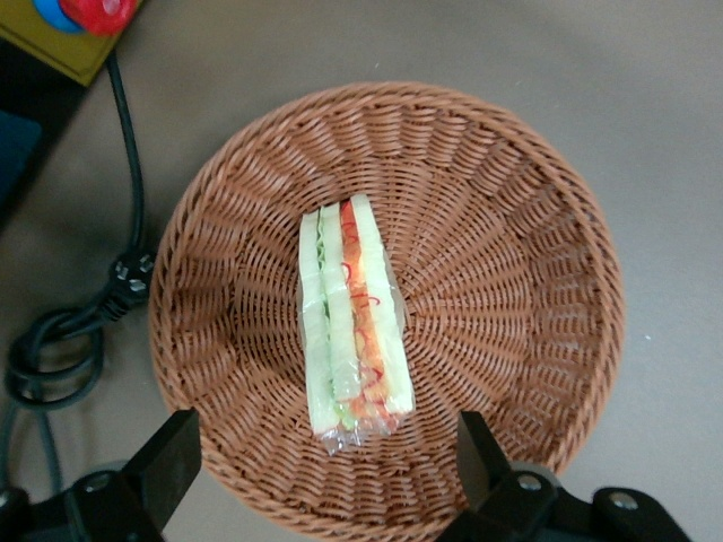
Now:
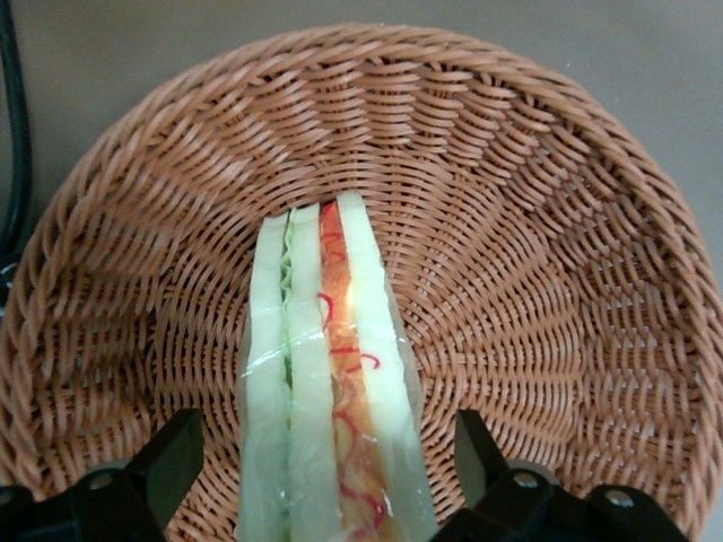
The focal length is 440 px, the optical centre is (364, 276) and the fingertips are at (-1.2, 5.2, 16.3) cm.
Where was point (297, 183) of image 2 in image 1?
[323, 188]
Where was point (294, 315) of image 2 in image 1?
[327, 277]
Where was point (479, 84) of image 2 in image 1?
[442, 115]
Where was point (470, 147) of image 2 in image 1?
[442, 154]
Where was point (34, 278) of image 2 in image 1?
[167, 263]
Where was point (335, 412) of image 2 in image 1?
[355, 329]
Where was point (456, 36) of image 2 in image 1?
[424, 86]
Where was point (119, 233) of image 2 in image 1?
[211, 231]
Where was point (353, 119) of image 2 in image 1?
[358, 142]
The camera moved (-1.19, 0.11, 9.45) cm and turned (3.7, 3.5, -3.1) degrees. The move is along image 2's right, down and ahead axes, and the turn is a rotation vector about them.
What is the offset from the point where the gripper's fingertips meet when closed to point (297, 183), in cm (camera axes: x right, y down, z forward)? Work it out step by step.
In image 1: (323, 188)
Lens distortion: small
With the camera's turn undone = (323, 188) rotated by (-3.7, -3.5, 3.1) degrees = (300, 214)
Parallax in y = 214 − 183 = 31 px
Pixels from centre = 214 − 276 = -62 px
Depth = (focal length × move down − pixels from centre × move ahead) ÷ parallax = (440 × 0.11 − (-62) × 9.45) ÷ 31 = (48.4 − (-585.9)) ÷ 31 = 634.3 ÷ 31 = 20.5 cm
Right of the camera = (x − centre x) × depth ÷ focal length = (297 − 364) × 20.5 ÷ 440 = -3.1 cm
Down from the camera = (y − centre y) × depth ÷ focal length = (183 − 276) × 20.5 ÷ 440 = -4.3 cm
From the fingertips = (right, down, depth) − fingertips = (-3.1, -4.3, 20.5) − (-1.2, 5.2, 16.3) = (-1.9, -9.5, 4.2) cm
If I closed now, would that point be between the fingertips? no
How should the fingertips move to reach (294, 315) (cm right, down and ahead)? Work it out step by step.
In image 1: (327, 277)
Lens distortion: small, but there's too little parallax to triangulate reliably
Depth ≈ 15.2 cm
Right of the camera = (x − centre x) × depth ÷ focal length = (294 − 364) × 15.2 ÷ 440 = -2.4 cm
Down from the camera = (y − centre y) × depth ÷ focal length = (315 − 276) × 15.2 ÷ 440 = 1.3 cm
From the fingertips = (right, down, depth) − fingertips = (-2.4, 1.3, 15.2) − (-1.2, 5.2, 16.3) = (-1.2, -3.9, -1.1) cm
If I closed now, would that point be between the fingertips? no
